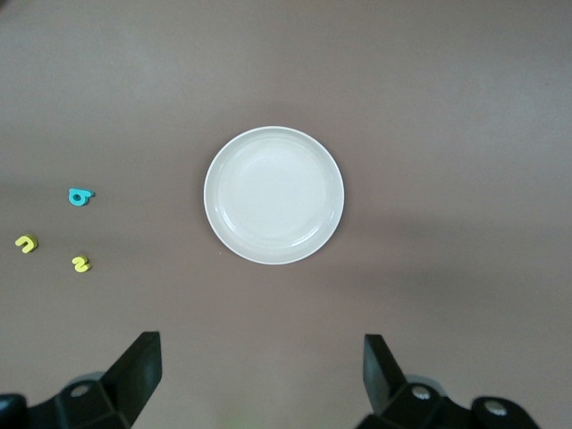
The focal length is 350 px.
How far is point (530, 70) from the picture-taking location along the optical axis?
475mm

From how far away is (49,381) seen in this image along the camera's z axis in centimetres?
59.4

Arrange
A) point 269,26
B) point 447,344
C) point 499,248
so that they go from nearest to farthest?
point 269,26, point 499,248, point 447,344

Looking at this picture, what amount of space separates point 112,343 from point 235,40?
51.7cm

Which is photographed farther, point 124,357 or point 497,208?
point 497,208

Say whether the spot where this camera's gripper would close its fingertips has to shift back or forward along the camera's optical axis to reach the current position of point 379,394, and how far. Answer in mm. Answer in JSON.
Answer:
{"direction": "back", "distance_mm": 41}

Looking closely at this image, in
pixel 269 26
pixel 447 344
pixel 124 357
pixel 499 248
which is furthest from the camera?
pixel 447 344

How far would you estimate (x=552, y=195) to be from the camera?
1.690 feet

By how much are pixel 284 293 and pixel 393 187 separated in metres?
0.236

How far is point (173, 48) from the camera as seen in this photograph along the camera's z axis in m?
0.468

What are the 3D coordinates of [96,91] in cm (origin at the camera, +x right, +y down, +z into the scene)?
(-26.8, -17.4, 48.1)

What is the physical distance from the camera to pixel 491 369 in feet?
1.919

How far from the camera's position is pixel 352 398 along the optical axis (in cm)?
59.9

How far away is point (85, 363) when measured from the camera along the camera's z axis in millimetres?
586

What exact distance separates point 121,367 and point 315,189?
41.0 cm

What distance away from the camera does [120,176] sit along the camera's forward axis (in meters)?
0.509

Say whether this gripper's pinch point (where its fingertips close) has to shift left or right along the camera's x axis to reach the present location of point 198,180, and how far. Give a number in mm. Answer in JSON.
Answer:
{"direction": "left", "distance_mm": 121}

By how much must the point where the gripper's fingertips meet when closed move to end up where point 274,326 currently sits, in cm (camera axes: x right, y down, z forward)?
(-1.1, 12.2, 40.4)

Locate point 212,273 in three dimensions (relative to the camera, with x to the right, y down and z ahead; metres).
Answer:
(-0.120, 0.092, 0.546)

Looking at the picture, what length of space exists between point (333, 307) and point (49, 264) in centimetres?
45.7

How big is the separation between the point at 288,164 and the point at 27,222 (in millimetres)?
410

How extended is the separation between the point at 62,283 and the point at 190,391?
28.1 centimetres

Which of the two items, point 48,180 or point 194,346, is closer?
point 48,180

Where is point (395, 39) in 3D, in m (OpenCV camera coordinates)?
(0.145, -0.239, 0.465)

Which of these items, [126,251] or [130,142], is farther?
[126,251]

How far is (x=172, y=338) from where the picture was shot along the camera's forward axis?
574mm

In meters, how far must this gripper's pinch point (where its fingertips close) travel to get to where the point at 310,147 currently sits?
0.356
